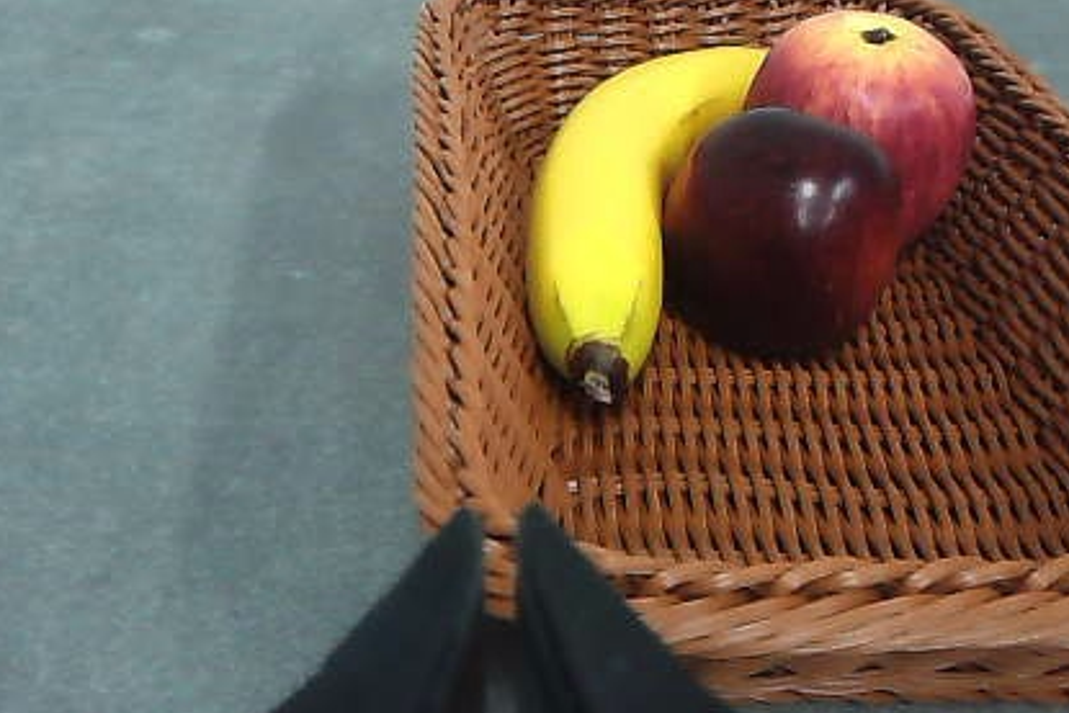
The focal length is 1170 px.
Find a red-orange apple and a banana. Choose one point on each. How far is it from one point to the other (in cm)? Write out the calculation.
Red-orange apple: pixel (874, 73), depth ≈ 33.9 cm
Banana: pixel (622, 142), depth ≈ 34.4 cm
Offset across the image ≈ 7.5 cm
Depth offset = 34.4 - 33.9 = 0.5 cm
Straight-line distance = √(offset across the image² + depth offset²) = √(7.5² + 0.5²) = 7.5 cm
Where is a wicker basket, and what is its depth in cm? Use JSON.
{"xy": [1034, 490], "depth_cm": 28.8}
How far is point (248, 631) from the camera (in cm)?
25.4
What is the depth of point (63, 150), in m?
0.431
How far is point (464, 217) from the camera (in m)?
0.283
